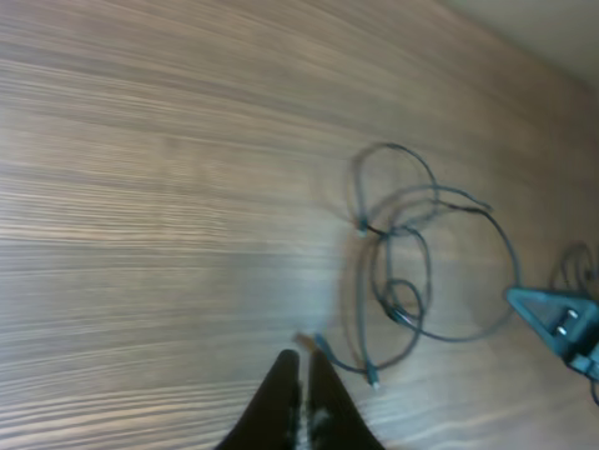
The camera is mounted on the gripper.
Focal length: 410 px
### Need the farther of the point at <590, 385> and the point at <393, 81> from the camera.
a: the point at <393, 81> b: the point at <590, 385>
b

### Camera-to-point at <270, 165> range?
a: 42.4 cm b: 19.4 cm c: 28.7 cm d: 62.7 cm
a

### How much is the distance from the point at <481, 416> to the point at <270, 165>?
a: 13.0 cm b: 25.1 cm c: 48.5 cm d: 6.7 cm
c

